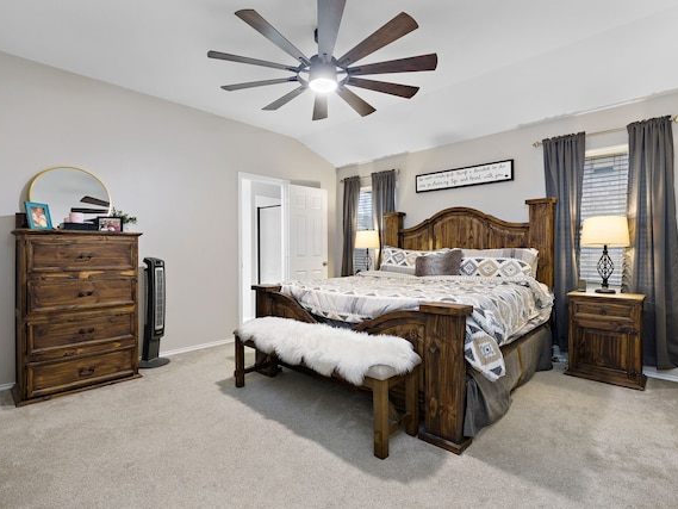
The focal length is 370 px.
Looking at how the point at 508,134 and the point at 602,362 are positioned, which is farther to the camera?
the point at 508,134

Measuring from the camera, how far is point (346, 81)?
271 centimetres

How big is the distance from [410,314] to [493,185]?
2674 millimetres

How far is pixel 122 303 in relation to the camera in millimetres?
3198

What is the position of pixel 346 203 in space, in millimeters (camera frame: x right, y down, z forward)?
(106, -792, 5723)

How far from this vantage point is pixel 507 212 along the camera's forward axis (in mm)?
4224

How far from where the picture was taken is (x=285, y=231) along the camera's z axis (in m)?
5.17

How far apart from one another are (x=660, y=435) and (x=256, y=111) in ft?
14.9

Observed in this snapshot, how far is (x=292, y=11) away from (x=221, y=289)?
3.07 meters

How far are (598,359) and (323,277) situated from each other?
139 inches

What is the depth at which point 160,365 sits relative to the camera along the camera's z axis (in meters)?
3.62

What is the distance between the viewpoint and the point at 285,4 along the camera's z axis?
2.52 metres

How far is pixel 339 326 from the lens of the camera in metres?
2.87

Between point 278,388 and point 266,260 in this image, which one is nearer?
point 278,388

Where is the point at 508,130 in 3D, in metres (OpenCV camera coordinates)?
(1.90, -1.40, 4.22)

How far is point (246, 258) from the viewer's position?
629 centimetres

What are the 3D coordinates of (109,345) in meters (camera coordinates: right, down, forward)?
(-1.97, 0.78, 3.12)

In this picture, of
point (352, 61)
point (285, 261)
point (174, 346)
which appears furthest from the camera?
point (285, 261)

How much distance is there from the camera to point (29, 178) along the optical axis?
3154 millimetres

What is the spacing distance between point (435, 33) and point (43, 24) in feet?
9.64

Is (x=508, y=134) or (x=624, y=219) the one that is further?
(x=508, y=134)

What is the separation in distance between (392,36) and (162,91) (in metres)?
2.74

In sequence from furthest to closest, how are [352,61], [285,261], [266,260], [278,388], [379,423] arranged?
[266,260], [285,261], [278,388], [352,61], [379,423]
